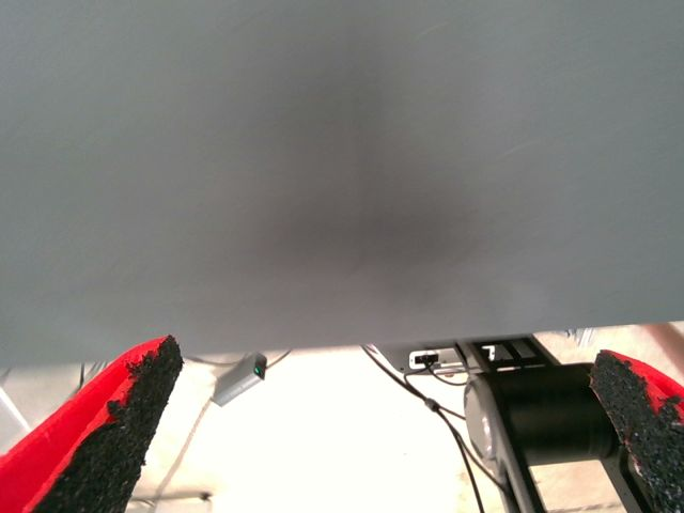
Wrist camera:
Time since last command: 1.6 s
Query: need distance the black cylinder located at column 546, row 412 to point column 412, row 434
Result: 129.0 centimeters
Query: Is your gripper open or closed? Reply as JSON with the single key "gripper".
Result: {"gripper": "open"}
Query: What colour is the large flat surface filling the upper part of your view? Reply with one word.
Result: Grey
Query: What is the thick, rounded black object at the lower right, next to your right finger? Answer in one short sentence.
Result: It is a black cylinder that looks like a motor or part of a robot arm.
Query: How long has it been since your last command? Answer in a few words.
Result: 1.6 seconds
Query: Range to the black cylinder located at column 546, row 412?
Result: 50.9 centimeters
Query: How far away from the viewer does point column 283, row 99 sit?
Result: 17.4 centimeters
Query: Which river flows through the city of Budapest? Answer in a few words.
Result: The Danube
